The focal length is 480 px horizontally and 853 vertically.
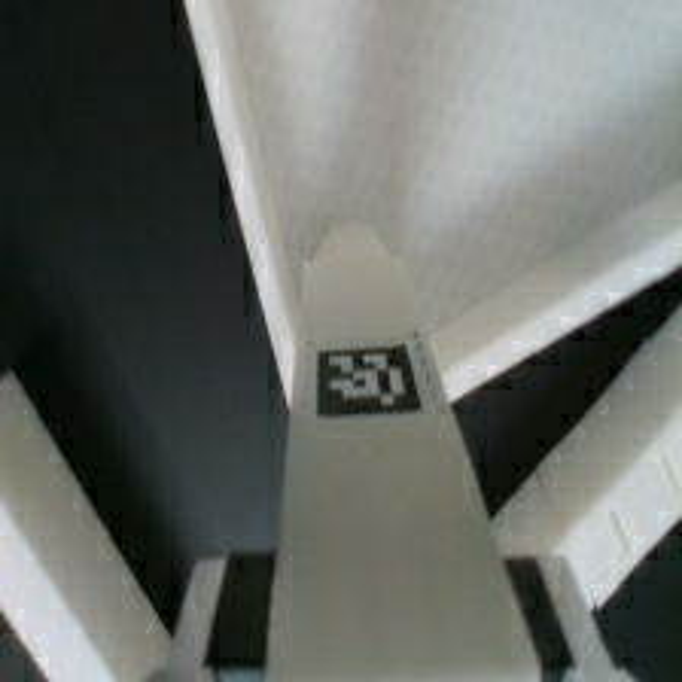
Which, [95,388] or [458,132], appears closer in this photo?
[458,132]

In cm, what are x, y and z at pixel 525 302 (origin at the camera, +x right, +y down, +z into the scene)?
(6.6, -0.7, 17.6)

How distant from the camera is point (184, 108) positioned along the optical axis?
0.574ft

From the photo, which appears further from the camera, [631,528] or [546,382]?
[546,382]

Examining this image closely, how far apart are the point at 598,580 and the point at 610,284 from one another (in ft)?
0.195

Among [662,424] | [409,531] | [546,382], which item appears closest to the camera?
[409,531]

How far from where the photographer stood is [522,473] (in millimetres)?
198

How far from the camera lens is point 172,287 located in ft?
0.613

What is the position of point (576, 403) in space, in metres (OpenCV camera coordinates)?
(0.092, 0.015, 0.192)

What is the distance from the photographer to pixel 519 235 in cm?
17.9

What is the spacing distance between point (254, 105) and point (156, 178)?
40 millimetres

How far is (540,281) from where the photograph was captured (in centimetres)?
17.8

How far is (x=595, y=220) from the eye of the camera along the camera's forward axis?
17.7cm

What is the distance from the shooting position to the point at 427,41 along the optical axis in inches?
6.61

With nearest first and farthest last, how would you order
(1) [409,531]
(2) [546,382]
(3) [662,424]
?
1. (1) [409,531]
2. (3) [662,424]
3. (2) [546,382]

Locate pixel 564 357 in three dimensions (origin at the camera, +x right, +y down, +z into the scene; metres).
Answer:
(0.086, 0.005, 0.189)

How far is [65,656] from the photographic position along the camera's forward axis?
7.02 inches

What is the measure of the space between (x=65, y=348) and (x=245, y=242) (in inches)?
3.04

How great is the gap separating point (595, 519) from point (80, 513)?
0.648 ft

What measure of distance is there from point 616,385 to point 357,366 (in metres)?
0.138

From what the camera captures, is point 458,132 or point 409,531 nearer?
point 409,531

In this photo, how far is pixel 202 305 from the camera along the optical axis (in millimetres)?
188

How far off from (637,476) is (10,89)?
236 millimetres
